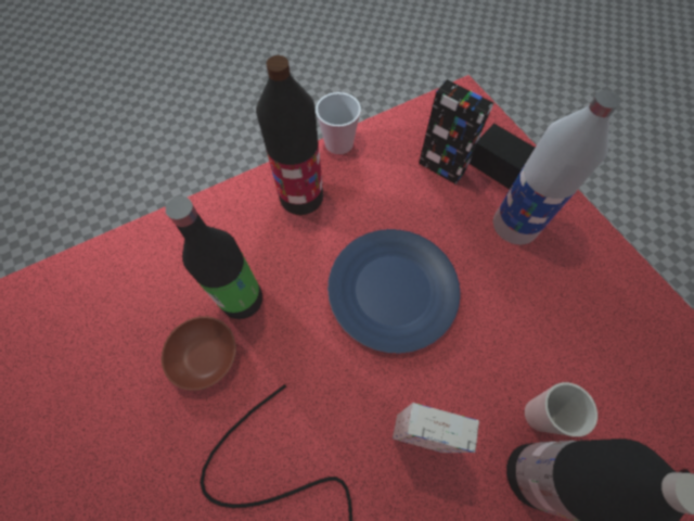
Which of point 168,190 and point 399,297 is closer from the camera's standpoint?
point 399,297

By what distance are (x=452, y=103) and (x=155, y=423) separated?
70.1 cm

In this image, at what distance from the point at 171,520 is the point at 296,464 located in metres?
0.190

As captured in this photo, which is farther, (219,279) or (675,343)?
(675,343)

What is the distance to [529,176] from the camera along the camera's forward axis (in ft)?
2.102

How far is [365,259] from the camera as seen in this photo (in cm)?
75.8

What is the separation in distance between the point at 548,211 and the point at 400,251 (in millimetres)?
254

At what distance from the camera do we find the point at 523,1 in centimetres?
230.5

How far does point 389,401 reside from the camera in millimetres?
661

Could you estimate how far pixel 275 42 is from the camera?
2168mm

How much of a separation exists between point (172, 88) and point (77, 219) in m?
0.790

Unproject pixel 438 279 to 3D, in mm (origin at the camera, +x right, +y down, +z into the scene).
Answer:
(164, 34, 738)

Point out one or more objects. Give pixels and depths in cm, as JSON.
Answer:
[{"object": "box", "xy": [501, 155], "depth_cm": 78.7}, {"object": "cup", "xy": [563, 410], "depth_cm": 62.7}, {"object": "bottle", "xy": [600, 481], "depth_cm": 39.8}]

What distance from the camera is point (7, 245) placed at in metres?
1.668

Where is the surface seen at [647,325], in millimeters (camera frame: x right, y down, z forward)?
(518, 111, 712)

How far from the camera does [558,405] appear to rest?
633 mm

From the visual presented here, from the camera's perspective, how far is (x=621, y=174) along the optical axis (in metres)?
1.809

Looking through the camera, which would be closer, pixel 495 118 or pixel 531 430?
pixel 531 430
